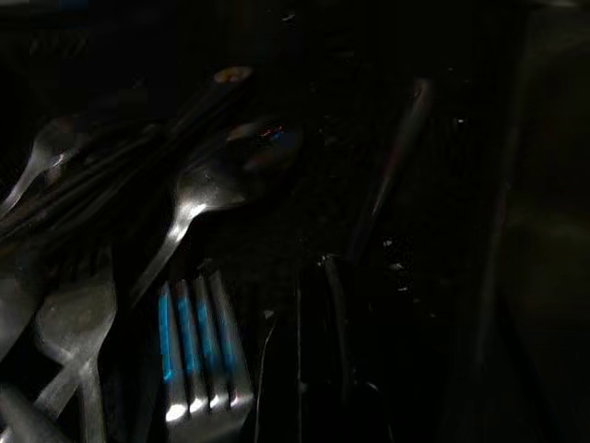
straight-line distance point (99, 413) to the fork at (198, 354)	0.027 m
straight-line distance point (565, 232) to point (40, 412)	0.146 m
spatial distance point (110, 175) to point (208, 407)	0.081 m
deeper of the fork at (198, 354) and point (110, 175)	point (110, 175)
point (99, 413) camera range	0.086 m
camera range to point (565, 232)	0.107 m
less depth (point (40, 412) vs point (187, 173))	point (40, 412)
